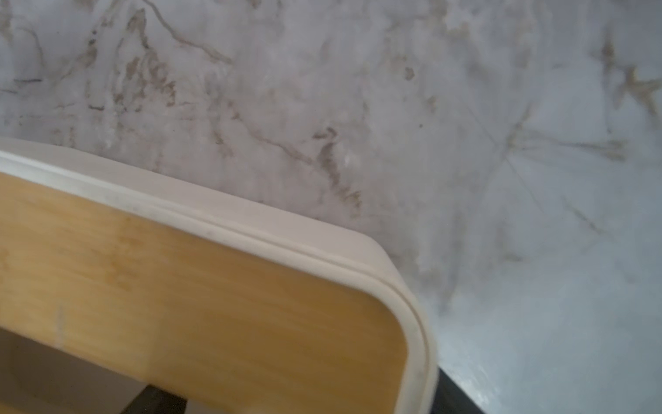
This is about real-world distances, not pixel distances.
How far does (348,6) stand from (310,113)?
4.3 cm

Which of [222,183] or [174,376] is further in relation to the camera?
[222,183]

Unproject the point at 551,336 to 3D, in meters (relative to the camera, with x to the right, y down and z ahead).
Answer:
(0.084, 0.047, 0.122)

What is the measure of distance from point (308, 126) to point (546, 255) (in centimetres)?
10.5

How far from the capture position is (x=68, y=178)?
67 millimetres

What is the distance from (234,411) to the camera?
68 mm

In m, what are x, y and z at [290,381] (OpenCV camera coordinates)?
(-0.010, 0.038, 0.067)

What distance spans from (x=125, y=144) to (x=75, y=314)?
8.7 centimetres

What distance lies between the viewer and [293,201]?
4.97 inches

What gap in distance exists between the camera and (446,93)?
122 mm

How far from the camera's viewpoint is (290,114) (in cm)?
12.5

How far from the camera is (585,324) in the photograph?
0.398 ft

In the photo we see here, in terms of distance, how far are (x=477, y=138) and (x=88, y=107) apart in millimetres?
176

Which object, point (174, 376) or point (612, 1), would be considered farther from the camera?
point (612, 1)

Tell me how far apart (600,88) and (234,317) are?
146mm

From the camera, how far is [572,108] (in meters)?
0.119

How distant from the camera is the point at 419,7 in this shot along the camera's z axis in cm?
12.1

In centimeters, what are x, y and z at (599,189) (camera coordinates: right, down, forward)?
(9.8, -0.6, 12.0)

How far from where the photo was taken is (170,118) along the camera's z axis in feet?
0.420

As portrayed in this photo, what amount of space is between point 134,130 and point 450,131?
0.140 metres
